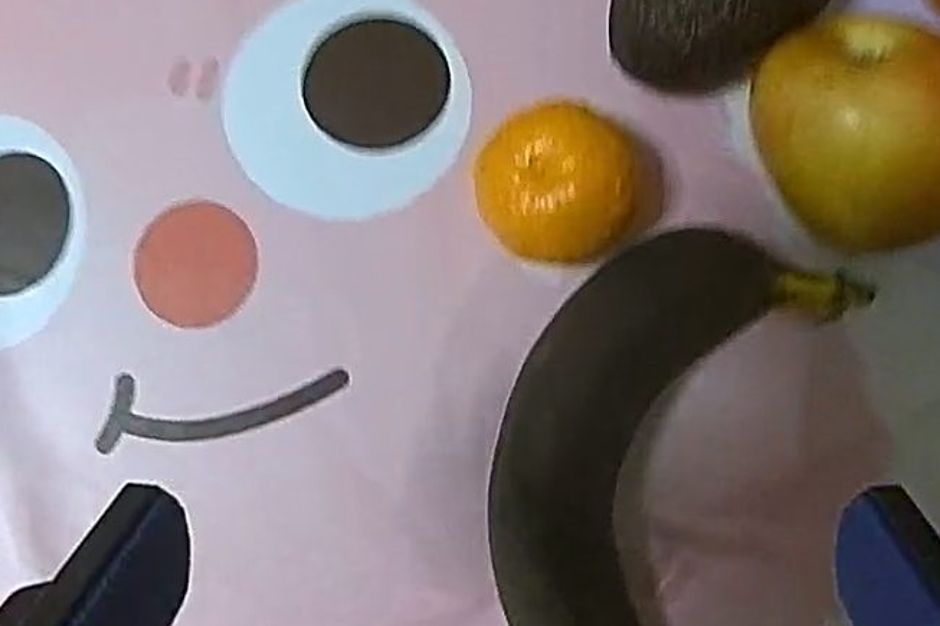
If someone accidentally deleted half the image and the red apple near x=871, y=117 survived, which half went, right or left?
left
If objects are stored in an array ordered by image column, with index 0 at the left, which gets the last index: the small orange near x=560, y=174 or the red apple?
the red apple
